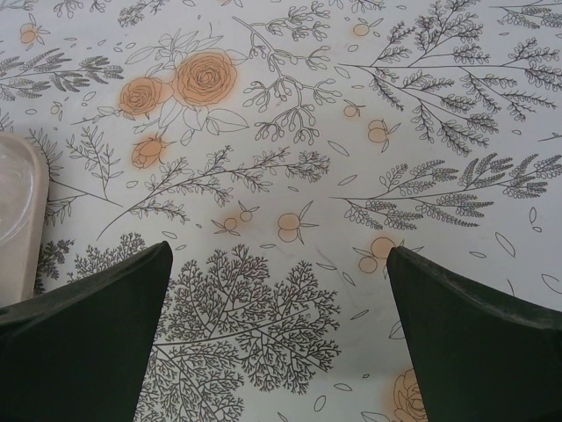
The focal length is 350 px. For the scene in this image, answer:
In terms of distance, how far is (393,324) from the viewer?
0.514 ft

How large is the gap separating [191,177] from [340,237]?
3.42 inches

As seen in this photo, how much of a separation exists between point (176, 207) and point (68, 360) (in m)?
0.114

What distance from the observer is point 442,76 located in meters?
0.189

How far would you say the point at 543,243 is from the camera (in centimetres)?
15.9

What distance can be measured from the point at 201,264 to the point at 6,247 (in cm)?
11.6

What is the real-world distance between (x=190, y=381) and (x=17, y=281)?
0.112 m

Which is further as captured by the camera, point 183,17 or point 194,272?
point 183,17

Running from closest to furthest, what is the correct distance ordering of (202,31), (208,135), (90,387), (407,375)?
1. (90,387)
2. (407,375)
3. (208,135)
4. (202,31)

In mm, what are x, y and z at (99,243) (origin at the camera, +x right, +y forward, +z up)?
(-99, 186, -18)

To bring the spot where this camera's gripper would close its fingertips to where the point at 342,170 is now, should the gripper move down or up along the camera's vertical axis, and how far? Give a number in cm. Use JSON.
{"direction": "up", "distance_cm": 4.0}

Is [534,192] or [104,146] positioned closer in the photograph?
[534,192]

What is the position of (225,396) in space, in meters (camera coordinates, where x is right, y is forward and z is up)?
(-0.026, 0.157, -0.085)

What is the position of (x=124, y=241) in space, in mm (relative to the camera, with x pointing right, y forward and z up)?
(-85, 185, -17)

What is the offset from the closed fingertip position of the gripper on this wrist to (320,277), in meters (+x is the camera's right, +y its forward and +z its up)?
(0.020, 0.017, -0.013)

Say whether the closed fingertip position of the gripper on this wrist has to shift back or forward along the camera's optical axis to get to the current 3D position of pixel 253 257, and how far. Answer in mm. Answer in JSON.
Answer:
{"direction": "forward", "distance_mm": 24}

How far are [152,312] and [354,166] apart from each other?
4.63 inches

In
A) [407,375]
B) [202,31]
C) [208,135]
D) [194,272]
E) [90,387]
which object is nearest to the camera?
[90,387]

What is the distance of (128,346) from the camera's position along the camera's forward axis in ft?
0.359

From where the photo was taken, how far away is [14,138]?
0.681 feet

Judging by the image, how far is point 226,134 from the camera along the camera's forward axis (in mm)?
195

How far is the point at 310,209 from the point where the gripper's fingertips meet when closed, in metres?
0.037

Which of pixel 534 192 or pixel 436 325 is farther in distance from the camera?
pixel 534 192

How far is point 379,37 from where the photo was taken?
20.1cm

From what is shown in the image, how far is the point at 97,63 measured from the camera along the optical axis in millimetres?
223

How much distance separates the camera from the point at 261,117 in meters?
0.196

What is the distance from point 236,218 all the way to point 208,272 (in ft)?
0.102
